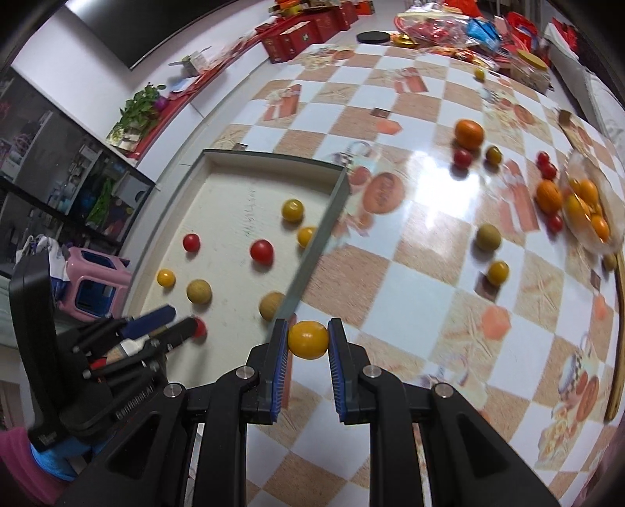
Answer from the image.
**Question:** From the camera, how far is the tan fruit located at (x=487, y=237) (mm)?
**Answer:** 162 millimetres

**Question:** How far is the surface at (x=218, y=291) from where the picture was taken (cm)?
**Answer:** 24.3 centimetres

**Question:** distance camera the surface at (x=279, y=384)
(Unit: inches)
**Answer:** 3.2 inches

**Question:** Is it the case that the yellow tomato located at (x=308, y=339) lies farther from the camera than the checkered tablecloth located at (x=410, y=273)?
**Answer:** no

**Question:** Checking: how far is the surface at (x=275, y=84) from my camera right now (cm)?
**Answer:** 34.8 centimetres

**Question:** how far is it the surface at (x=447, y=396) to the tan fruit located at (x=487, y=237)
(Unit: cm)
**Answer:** 16.2 centimetres

